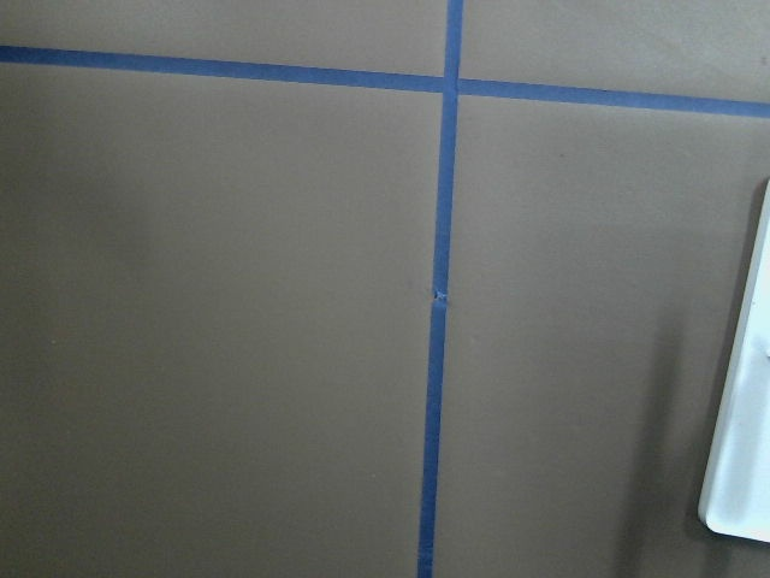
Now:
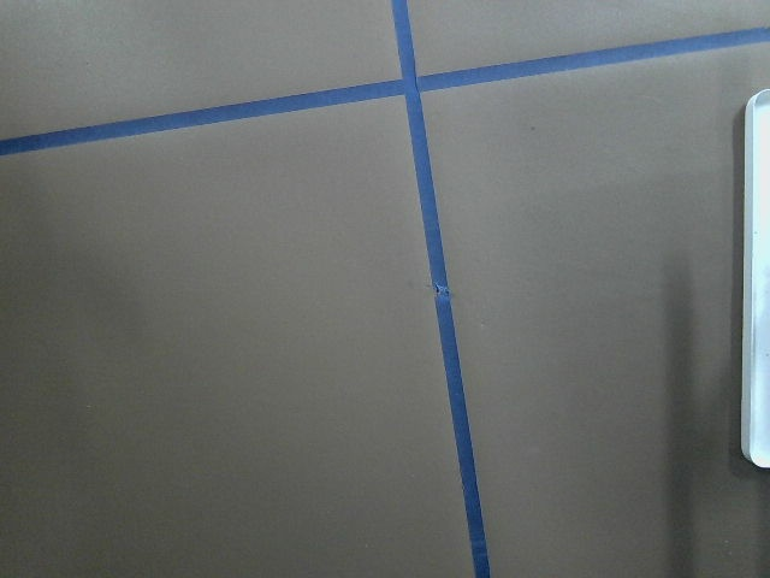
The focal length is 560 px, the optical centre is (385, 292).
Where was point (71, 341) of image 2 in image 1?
[47, 271]
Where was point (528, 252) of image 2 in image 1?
[533, 276]
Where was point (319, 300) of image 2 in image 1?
[314, 281]
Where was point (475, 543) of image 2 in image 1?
[422, 556]
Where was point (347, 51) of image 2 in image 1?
[394, 36]
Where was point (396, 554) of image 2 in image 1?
[340, 553]
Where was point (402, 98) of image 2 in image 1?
[439, 96]
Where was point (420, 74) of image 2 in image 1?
[462, 76]
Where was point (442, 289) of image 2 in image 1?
[440, 295]
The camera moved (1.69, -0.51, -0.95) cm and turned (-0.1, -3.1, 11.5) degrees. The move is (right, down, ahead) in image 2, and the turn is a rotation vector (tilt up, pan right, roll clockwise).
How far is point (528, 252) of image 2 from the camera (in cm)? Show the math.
In image 1: (533, 276)
Lens distortion: small
With the camera's turn undone = (533, 276) rotated by (0.1, 3.1, -11.5) degrees = (559, 242)
Disparity in x = 559 - 528 = 31 px
Pixels from centre = 559 - 385 = 174 px
Depth = (focal length * move right - pixels from centre * move ahead) / disparity = (560 * 1.69 - 174 * (-0.95)) / 31 = (946.4 - (-165.3)) / 31 = 1111.7 / 31 = 35.9 cm
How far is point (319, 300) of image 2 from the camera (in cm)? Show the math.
In image 1: (314, 281)
Lens distortion: small
With the camera's turn undone = (314, 281) rotated by (0.1, 3.1, -11.5) degrees = (344, 291)
Disparity in x = 344 - 319 = 25 px
Pixels from centre = 344 - 385 = -41 px
Depth = (focal length * move right - pixels from centre * move ahead) / disparity = (560 * 1.69 - (-41) * (-0.95)) / 25 = (946.4 - 38.95) / 25 = 907.45 / 25 = 36.3 cm
